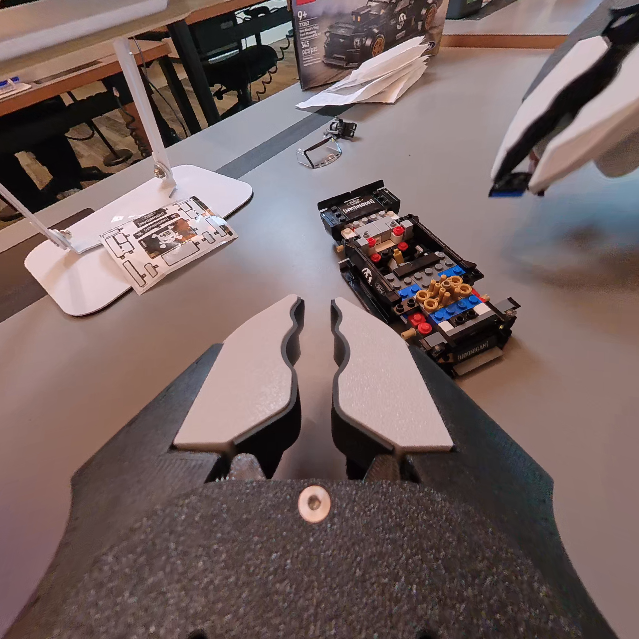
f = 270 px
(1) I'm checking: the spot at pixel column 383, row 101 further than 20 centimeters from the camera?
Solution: yes
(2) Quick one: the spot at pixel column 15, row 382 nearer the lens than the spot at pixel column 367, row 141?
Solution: yes
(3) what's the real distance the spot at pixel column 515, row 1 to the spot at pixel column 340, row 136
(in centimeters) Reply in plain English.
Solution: 66.4 centimeters or so.
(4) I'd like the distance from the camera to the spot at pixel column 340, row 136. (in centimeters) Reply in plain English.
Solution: 37.0 centimeters or so.
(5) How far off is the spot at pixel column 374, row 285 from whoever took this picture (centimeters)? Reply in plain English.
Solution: It's roughly 18.3 centimeters from the lens.
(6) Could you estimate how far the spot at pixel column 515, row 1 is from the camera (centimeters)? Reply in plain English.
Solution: 60.5 centimeters from the camera.
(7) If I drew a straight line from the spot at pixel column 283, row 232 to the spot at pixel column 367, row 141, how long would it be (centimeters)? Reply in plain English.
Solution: approx 19.8 centimeters
